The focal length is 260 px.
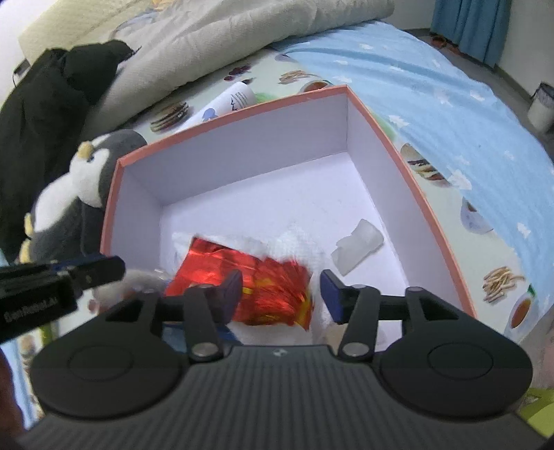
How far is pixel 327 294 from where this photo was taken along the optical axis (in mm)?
117

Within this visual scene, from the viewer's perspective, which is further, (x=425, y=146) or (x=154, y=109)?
(x=154, y=109)

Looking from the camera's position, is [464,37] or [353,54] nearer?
[353,54]

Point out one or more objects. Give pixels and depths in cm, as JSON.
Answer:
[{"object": "red foil packet", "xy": [249, 273], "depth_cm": 14.3}, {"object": "box", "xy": [426, 209], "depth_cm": 17.8}]

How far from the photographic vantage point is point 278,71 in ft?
1.593

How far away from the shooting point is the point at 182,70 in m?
0.444

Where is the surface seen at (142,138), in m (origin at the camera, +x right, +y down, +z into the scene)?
(-0.224, -0.124, 0.360)

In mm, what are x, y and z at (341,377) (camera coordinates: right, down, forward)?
(13, 35, 47)

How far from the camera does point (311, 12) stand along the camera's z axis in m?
0.483

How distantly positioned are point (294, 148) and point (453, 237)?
239 mm

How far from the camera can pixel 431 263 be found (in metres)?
0.186

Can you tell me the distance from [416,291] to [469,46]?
2.139m

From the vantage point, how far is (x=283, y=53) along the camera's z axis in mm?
522

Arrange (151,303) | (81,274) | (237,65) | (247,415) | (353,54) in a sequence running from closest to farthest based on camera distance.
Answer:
1. (247,415)
2. (151,303)
3. (81,274)
4. (353,54)
5. (237,65)

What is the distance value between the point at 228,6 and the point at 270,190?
604 mm

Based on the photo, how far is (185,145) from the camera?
0.287m

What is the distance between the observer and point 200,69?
0.468 m

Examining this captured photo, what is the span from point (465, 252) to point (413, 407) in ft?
0.983
